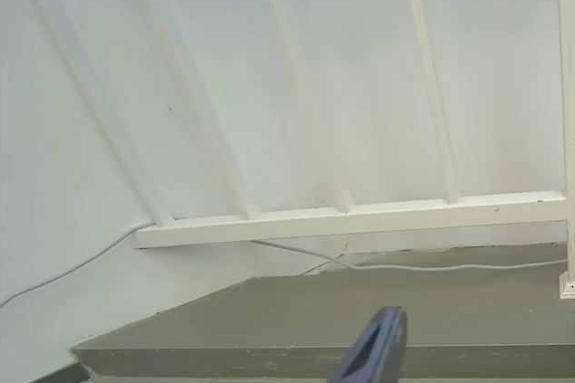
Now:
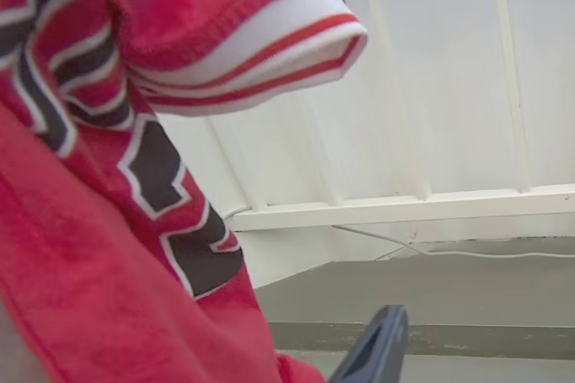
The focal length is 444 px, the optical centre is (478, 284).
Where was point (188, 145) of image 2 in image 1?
[79, 155]
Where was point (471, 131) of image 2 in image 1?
[400, 138]
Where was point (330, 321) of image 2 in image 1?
[248, 346]
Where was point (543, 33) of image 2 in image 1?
[470, 36]
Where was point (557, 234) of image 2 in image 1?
[494, 243]
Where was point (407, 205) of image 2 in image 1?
[328, 219]
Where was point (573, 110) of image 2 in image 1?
[505, 116]
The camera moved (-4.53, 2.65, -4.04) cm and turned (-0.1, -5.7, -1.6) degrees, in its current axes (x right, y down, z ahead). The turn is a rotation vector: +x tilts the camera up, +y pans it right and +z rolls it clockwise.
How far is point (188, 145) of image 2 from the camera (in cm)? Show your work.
Match in image 1: (79, 155)
Lens distortion: too large to triangulate
Depth by eye ≈ 84.7 cm
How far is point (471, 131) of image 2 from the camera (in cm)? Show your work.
Match in image 1: (400, 138)
Lens distortion: small
Corrected for the turn = (400, 138) rotated by (0.1, 5.7, 1.6) degrees = (449, 137)
Disparity in x = 449 - 471 = -22 px
Pixels from centre = 449 - 478 = -29 px
Depth = (focal length × move right - pixels from centre × move ahead) / disparity = (444 × (-4.53) - (-29) × (-4.04)) / (-22) = (-2011.32 - 117.16) / (-22) = -2128.48 / (-22) = 96.7 cm
